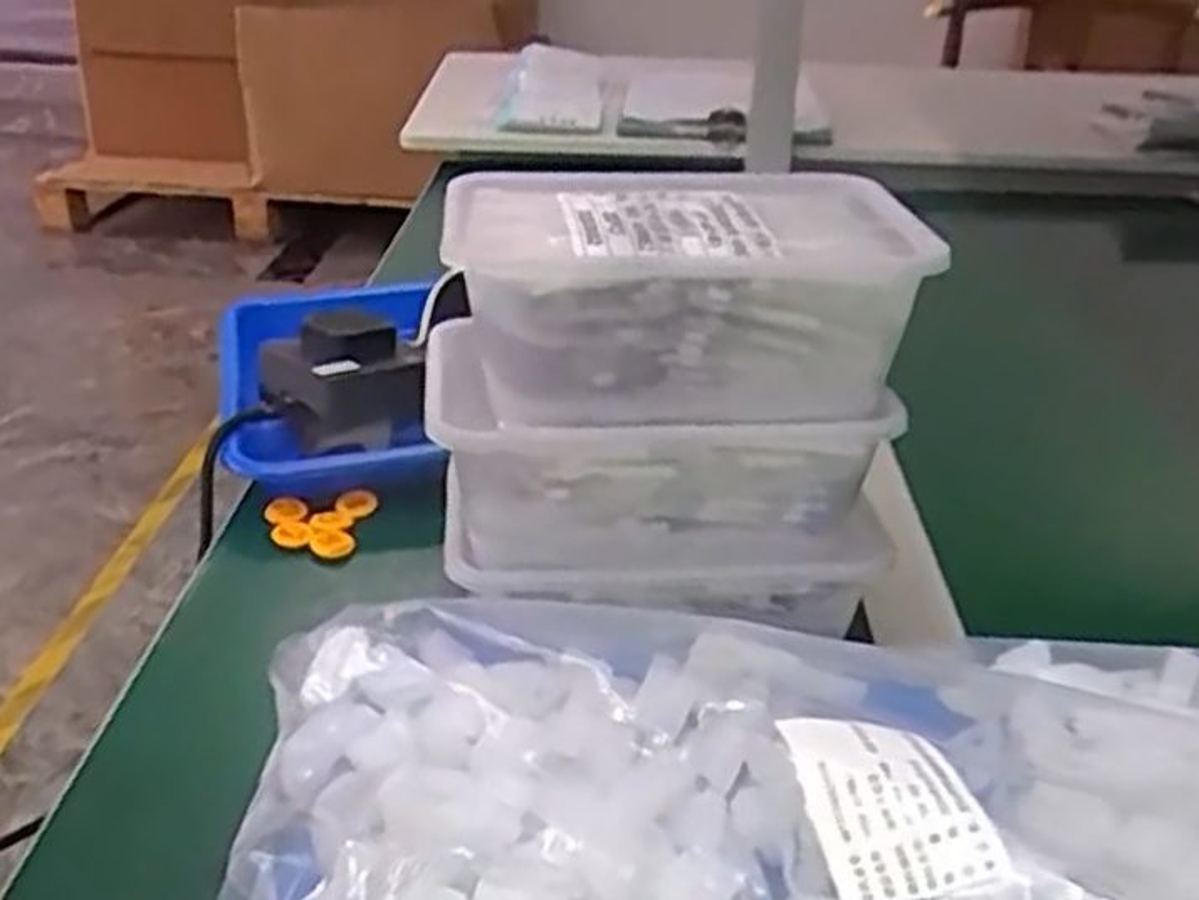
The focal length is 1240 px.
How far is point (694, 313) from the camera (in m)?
0.43
